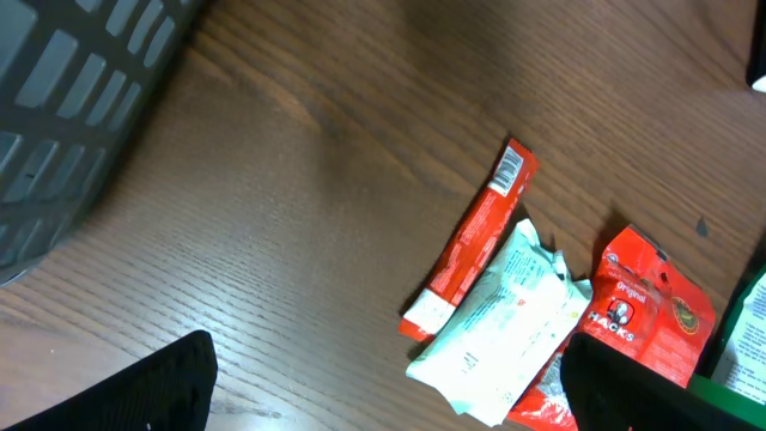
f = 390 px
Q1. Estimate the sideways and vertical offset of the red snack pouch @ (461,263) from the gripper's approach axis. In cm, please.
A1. right by 5.3 centimetres; down by 7.5 centimetres

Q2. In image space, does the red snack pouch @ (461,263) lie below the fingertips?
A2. no

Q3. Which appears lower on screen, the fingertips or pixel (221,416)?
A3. pixel (221,416)

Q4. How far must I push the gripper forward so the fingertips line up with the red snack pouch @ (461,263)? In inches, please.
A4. 6.2 inches

